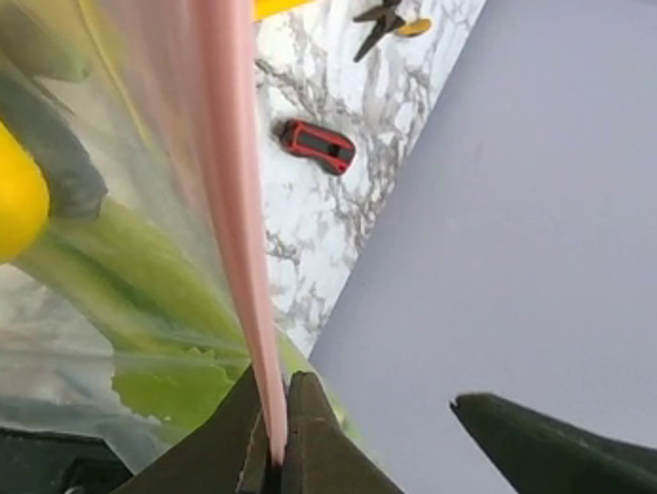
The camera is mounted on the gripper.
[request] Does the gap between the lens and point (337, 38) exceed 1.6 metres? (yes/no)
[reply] No.
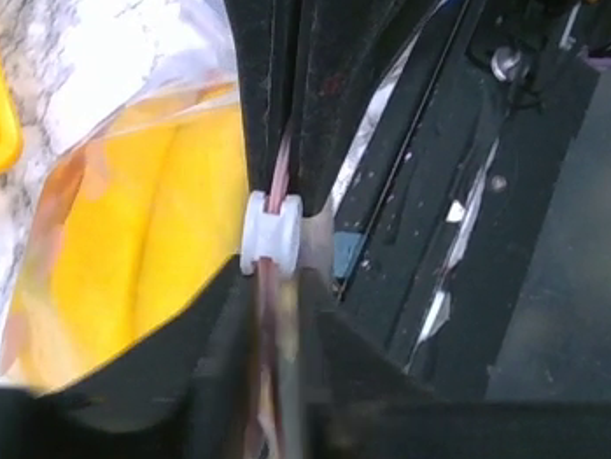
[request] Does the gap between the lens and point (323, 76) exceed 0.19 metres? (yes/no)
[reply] No.
